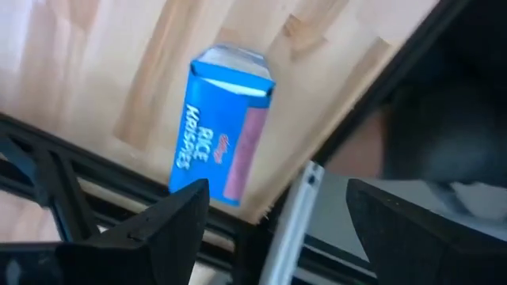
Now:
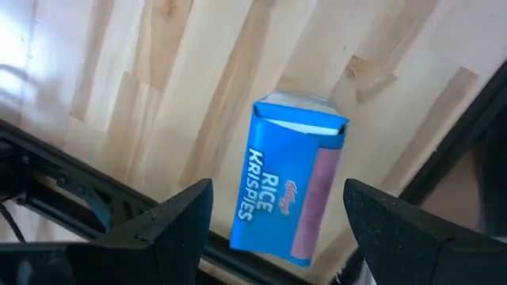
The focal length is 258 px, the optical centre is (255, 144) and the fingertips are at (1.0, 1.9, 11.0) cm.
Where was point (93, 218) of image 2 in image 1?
[12, 169]
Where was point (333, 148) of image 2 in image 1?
[261, 107]
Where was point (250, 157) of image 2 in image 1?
[187, 112]
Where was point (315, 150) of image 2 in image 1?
[245, 108]
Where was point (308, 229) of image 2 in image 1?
[238, 175]
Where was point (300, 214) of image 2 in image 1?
[231, 163]
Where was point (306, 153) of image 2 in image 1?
[237, 111]
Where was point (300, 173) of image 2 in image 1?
[232, 128]
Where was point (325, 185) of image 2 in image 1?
[253, 139]
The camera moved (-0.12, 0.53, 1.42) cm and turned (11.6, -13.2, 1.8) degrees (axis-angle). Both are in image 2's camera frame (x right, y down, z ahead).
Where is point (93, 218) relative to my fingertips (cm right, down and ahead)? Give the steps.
In image 1: (12, 169)
Lens distortion: small
Corrected for the turn = (12, 169) rotated by (-11.6, 13.2, -1.8) degrees = (100, 221)
Parallax in x = 100 − 93 = 7 px, too small to triangulate
Depth by eye ≈ 27.4 cm
Right of the camera ≈ -17.5 cm
Down from the camera ≈ 8.0 cm
Offset = (right, down, depth) − fingertips = (-17.5, 8.0, 27.4) − (1.0, 1.9, 11.0) = (-18.5, 6.1, 16.4) cm
Between the fingers? no
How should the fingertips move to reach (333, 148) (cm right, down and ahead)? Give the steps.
In image 1: (261, 107)
Lens distortion: small
Corrected for the turn = (261, 107) rotated by (-11.6, 13.2, -1.8) degrees = (321, 158)
Parallax in x = 321 − 333 = -12 px
Pixels from centre = 321 − 255 = 66 px
Depth = (focal length × move right − pixels from centre × move ahead) / parallax = (258 × (-0.12) − 66 × 1.42) / (-12) = (-30.96 − 93.72) / (-12) = -124.68 / (-12) = 10.4 cm
Right of the camera = (x − centre x) × depth / focal length = (333 − 255) × 10.4 / 258 = 3.1 cm
Down from the camera = (y − centre y) × depth / focal length = (148 − 144) × 10.4 / 258 = 0.2 cm
Offset = (right, down, depth) − fingertips = (3.1, 0.2, 10.4) − (1.0, 1.9, 11.0) = (2.1, -1.7, -0.6) cm
Between the fingers? no
